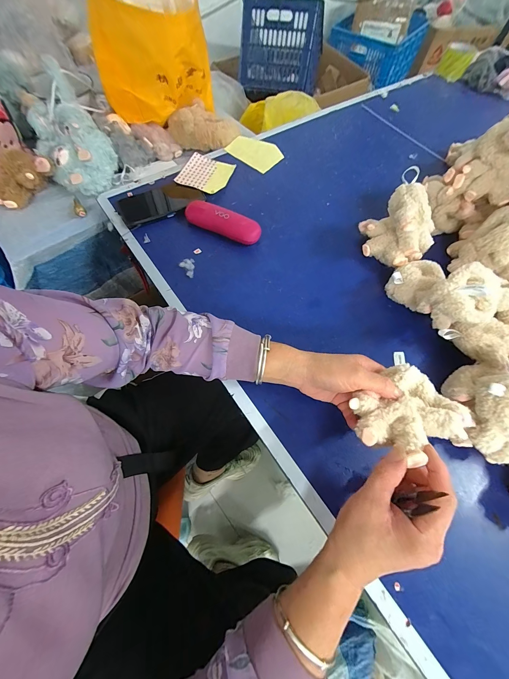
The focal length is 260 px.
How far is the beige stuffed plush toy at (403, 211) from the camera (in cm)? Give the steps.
Edges: (406, 170), (406, 264)
True span across the view ≈ 16.6 cm
Apparent span = 264 − 170 = 94 px
Distance from the camera = focal length × true span ÷ apparent span = 260 × 16.6 ÷ 94 = 45.9 cm
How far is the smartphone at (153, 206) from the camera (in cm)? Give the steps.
Edges: (121, 217), (200, 192)
True span across the view ≈ 17.0 cm
Apparent span = √((200 − 121)² + (217 − 192)²) = 83 px
Distance from the camera = focal length × true span ÷ apparent span = 260 × 17.0 ÷ 83 = 53.3 cm
